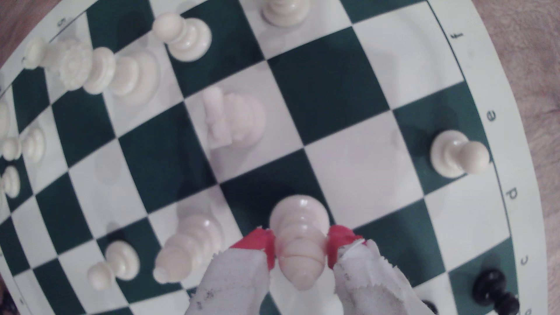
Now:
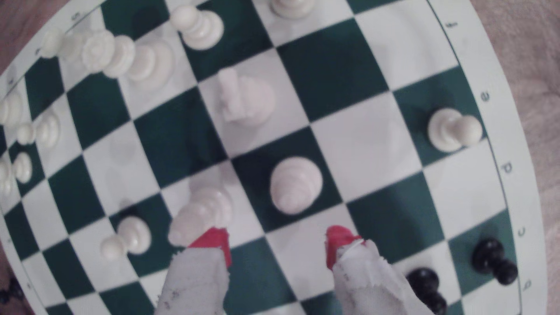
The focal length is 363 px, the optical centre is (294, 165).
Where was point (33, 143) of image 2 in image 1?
[20, 158]
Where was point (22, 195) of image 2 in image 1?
[11, 210]
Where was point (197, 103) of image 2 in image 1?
[183, 120]
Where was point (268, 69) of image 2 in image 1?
[258, 84]
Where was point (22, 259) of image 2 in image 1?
[14, 274]
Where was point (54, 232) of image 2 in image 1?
[44, 250]
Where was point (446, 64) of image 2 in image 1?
[450, 80]
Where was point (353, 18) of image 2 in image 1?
[350, 27]
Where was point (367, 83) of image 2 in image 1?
[365, 101]
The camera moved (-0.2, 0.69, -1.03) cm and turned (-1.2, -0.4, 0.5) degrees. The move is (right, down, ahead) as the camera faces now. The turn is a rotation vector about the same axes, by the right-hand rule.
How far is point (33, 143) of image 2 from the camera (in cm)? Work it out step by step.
In image 1: (20, 158)
Lens distortion: too large to triangulate
Estimated depth ≈ 16.1 cm
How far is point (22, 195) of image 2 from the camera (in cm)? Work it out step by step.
In image 1: (11, 210)
Lens distortion: too large to triangulate
Estimated depth ≈ 16.5 cm
